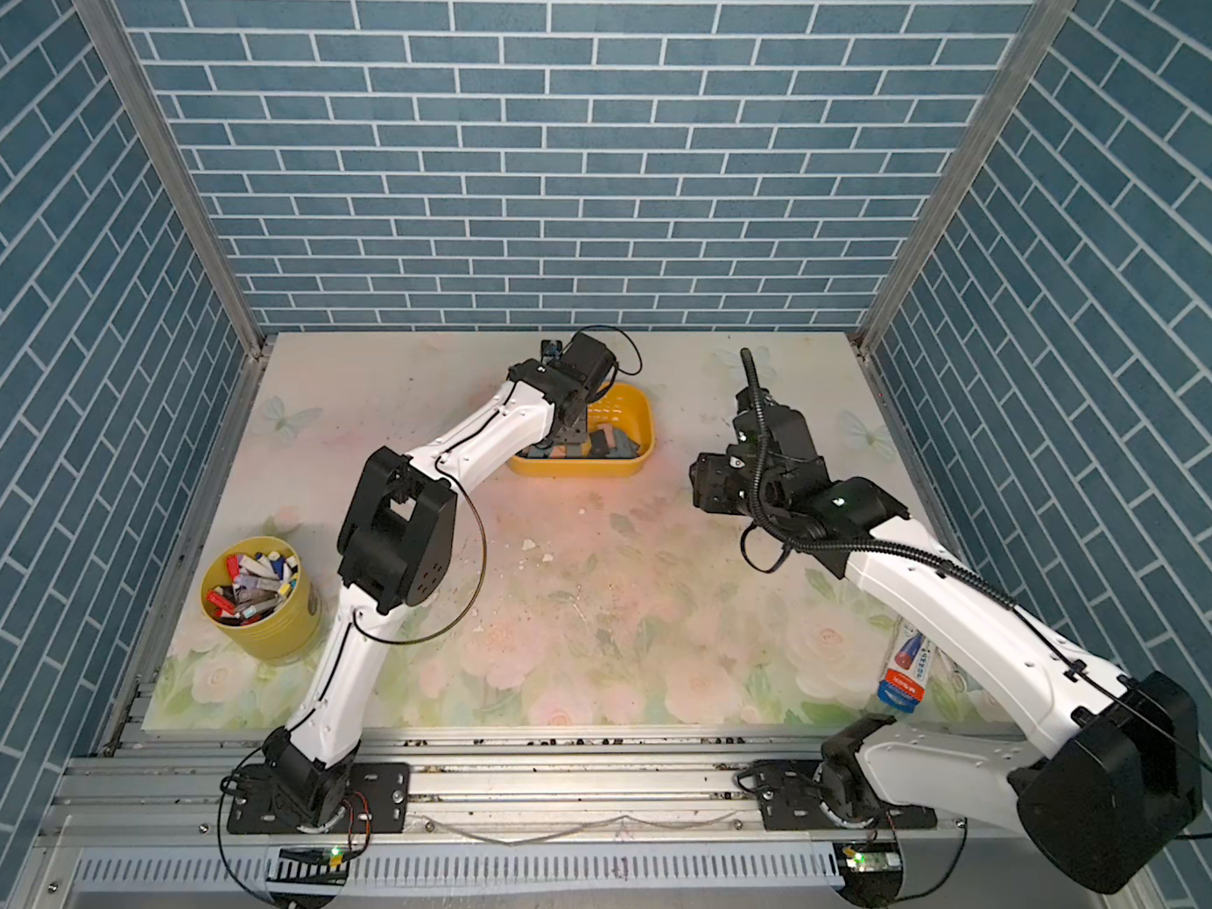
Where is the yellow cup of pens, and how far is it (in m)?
(253, 589), 0.806 m
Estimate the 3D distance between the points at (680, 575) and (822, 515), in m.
0.403
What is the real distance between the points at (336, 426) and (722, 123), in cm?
77.8
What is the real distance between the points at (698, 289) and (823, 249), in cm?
21.9
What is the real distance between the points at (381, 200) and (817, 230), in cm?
72.7
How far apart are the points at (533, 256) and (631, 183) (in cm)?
21.0
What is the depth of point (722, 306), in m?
1.218
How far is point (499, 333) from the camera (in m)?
1.240
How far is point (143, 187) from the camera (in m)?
0.936
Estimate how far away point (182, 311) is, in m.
1.043
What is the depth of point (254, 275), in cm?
115.8
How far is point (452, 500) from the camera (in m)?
0.561
